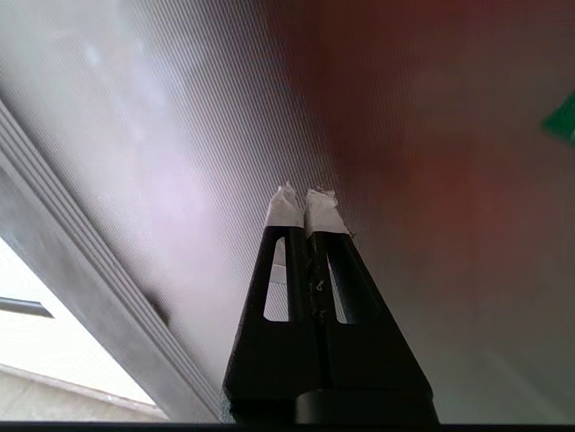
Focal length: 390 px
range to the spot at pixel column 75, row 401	168.5 centimetres
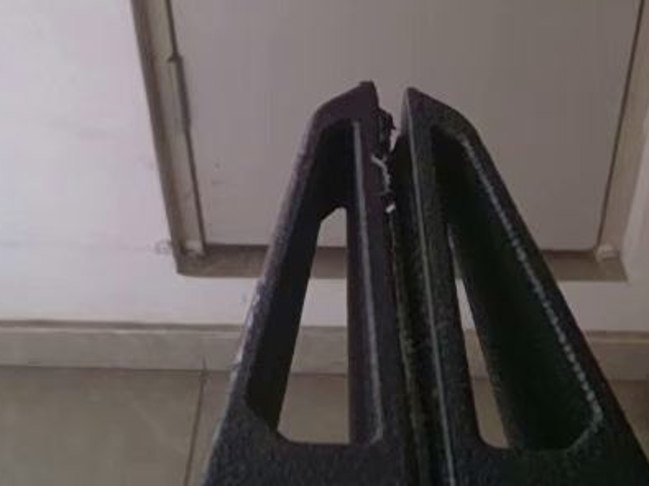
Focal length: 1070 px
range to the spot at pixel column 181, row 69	119.5 centimetres
